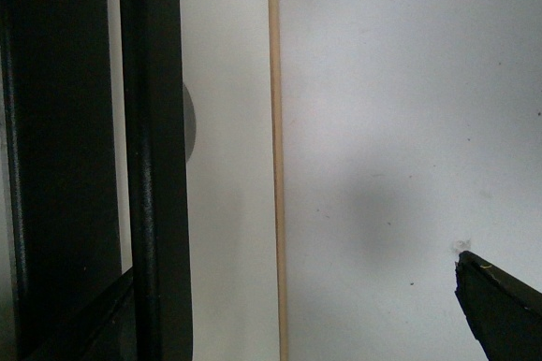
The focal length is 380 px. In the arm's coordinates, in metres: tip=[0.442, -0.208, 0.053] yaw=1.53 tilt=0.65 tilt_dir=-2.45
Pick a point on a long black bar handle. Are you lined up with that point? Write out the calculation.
Long black bar handle: at (153, 183)
Where the gripper would land if it went straight down: (372, 207)
Gap right in the picture ≈ -0.021 m
Gap up in the picture ≈ 0.020 m
Picture right, in the arm's axes = (cos(yaw), sin(yaw)) = (cos(1.53), sin(1.53)) = (0.041, 0.999)
Picture up, in the arm's axes = (-sin(yaw), cos(yaw)) = (-0.999, 0.041)
Move = gap right · picture right + gap up · picture up = -0.021 · (0.041, 0.999) + 0.020 · (-0.999, 0.041) = (-0.021, -0.020) m
Goal = tip + move = (0.442, -0.208) + (-0.021, -0.020) = (0.421, -0.228) m
Distance to move = √((-0.021)² + (-0.020)²) = 0.029 m
Lined up (within 0.02 m)? 0.029 ≥ 0.02, so no
